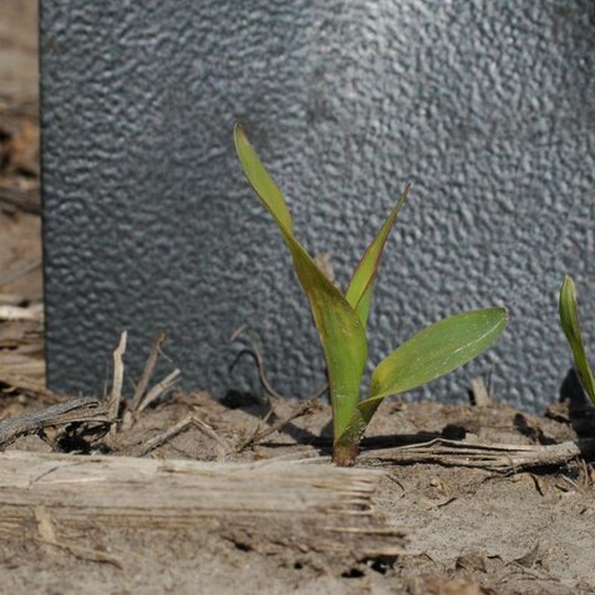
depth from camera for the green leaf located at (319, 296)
316 millimetres

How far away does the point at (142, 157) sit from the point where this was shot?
393 millimetres

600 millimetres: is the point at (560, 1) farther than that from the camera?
no

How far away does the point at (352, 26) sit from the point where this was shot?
401 millimetres

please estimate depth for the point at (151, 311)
395 millimetres

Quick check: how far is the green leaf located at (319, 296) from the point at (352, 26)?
108 millimetres

